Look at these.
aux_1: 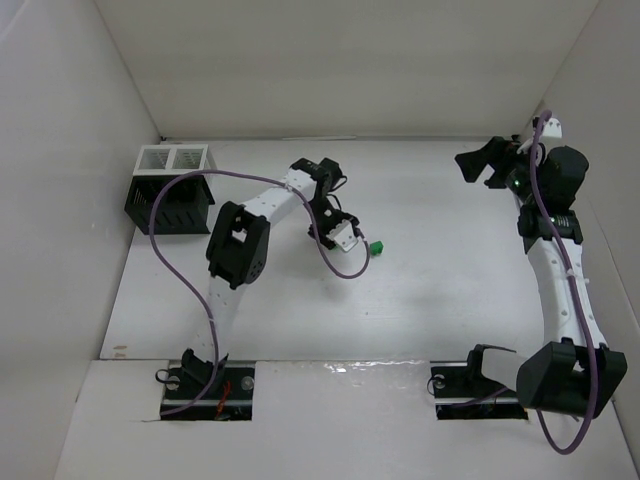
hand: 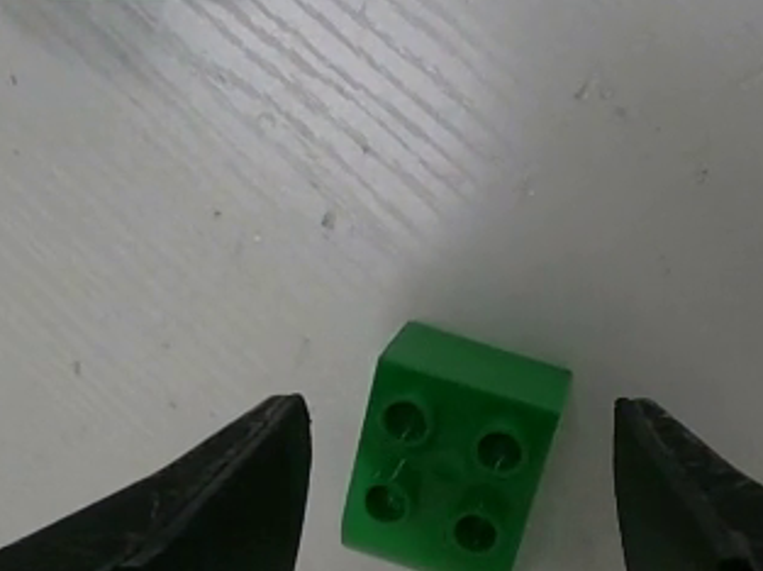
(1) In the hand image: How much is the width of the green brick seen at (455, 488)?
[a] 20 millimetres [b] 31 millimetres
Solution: b
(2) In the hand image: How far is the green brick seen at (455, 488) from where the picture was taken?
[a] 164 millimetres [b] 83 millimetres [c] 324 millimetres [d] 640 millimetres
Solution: a
